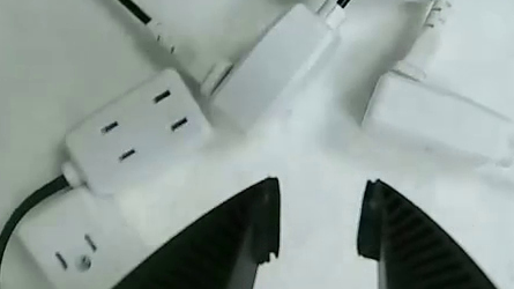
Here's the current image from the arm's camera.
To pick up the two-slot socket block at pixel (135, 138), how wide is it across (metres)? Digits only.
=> 0.03
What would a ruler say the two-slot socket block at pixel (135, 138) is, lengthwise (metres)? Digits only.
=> 0.05
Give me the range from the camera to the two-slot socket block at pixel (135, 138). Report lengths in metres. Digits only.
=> 0.20
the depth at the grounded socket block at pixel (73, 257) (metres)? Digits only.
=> 0.19
